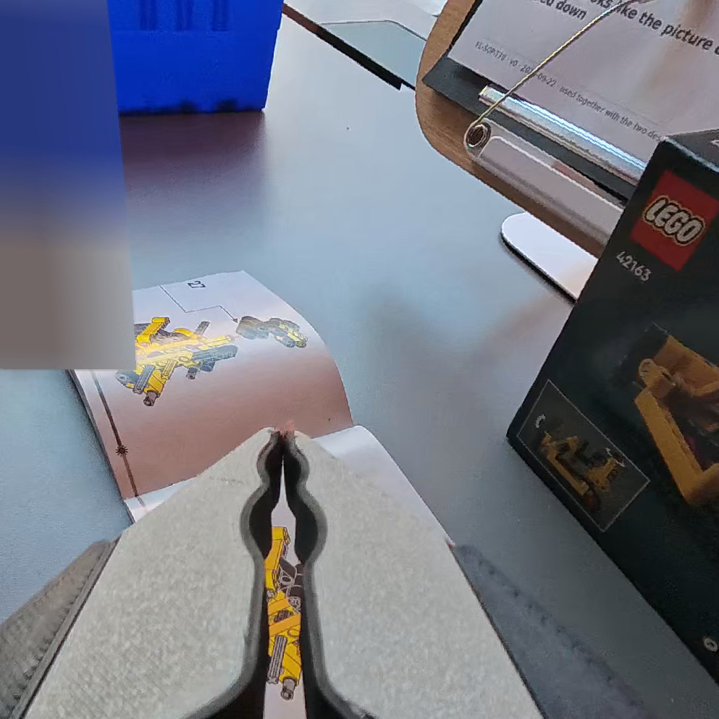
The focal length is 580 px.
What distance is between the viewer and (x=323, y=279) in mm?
332

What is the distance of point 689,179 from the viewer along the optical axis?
0.598 ft

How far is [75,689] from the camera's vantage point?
2.36 inches

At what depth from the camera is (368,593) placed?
0.081 metres

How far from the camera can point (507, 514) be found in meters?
0.230

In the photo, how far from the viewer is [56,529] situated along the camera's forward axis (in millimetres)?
182

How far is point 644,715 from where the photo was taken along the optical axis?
6.6 centimetres

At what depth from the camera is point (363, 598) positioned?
8.0 centimetres

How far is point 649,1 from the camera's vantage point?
0.280 meters
